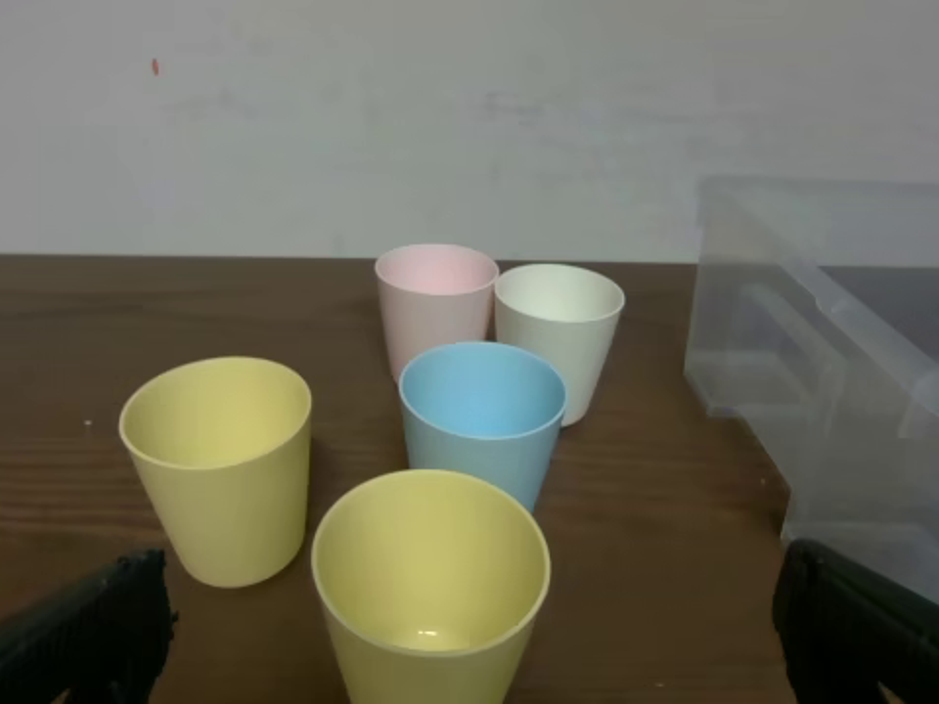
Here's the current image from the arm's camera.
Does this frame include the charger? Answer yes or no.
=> no
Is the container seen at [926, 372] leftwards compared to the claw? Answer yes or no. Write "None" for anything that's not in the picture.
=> no
